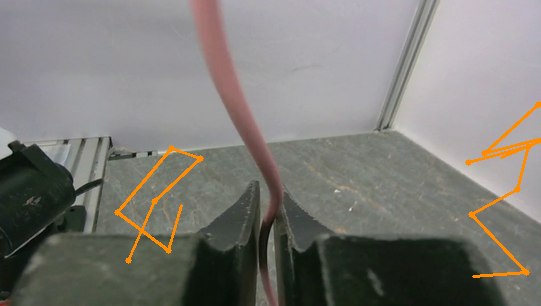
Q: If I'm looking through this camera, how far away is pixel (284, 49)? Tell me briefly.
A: Estimated at 23.6 inches.
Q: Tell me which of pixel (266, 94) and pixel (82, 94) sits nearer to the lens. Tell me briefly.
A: Pixel (82, 94), I think.
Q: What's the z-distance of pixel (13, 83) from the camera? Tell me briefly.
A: 18.2 inches from the camera.
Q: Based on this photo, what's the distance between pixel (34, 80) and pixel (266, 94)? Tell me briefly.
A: roughly 17.1 inches
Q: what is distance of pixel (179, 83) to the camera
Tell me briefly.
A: Looks like 22.0 inches.
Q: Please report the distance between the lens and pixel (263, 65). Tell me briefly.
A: Close to 23.7 inches.
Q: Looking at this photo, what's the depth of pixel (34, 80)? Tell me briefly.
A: Maybe 18.5 inches.
